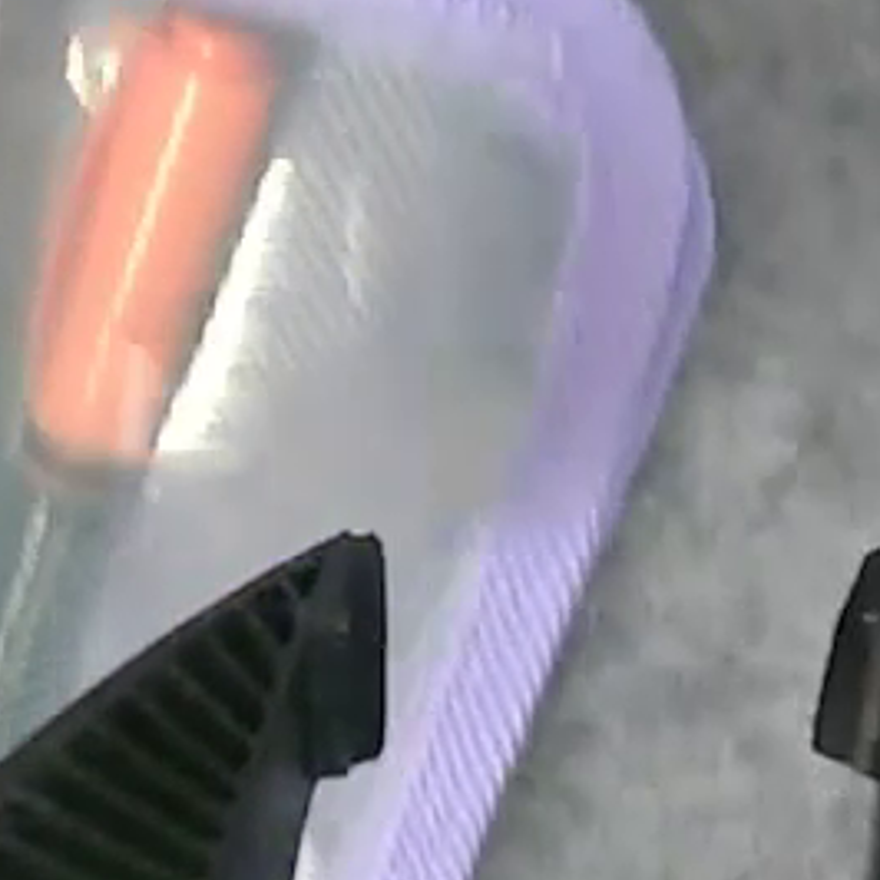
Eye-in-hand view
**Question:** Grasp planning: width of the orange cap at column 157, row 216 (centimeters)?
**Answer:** Roughly 1.7 centimeters.

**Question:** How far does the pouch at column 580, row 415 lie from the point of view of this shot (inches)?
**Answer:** The pouch at column 580, row 415 sits about 6.2 inches away.

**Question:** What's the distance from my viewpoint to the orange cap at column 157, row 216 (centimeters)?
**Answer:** Roughly 14.7 centimeters from the viewpoint.

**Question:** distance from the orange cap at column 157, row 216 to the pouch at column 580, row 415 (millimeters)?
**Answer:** 48 millimeters

